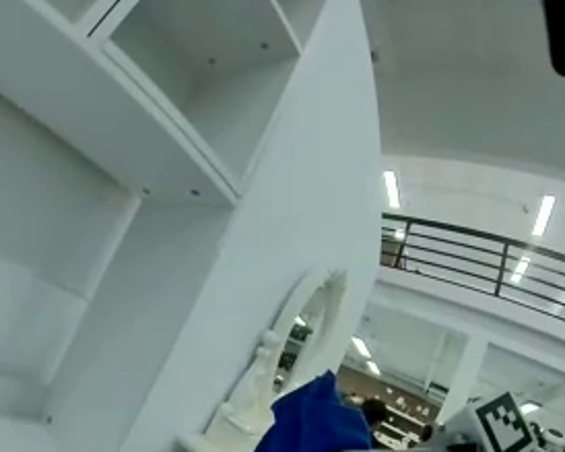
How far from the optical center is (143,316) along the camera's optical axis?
0.430m

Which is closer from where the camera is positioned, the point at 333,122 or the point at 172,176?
the point at 172,176

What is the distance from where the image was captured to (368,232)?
192.0 centimetres

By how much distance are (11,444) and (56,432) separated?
0.325ft

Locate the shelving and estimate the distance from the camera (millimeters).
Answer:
[9,48], 251 millimeters

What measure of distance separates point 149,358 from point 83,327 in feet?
0.632

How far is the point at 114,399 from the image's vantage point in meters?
0.364

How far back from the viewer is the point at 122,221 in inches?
22.11

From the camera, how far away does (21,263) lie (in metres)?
0.391

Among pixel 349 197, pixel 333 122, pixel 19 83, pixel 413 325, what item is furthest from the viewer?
pixel 413 325

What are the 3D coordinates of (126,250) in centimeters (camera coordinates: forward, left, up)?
(52.7, 28.1, -3.7)

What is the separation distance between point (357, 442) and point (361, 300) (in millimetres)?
1897

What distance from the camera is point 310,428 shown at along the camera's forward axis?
0.246 meters

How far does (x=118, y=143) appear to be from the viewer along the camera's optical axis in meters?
0.401

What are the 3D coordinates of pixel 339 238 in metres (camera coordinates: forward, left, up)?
(1.506, -0.257, -0.053)

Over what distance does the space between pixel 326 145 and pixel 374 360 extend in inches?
205.92

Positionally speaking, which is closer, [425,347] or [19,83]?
[19,83]

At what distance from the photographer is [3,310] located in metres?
0.357
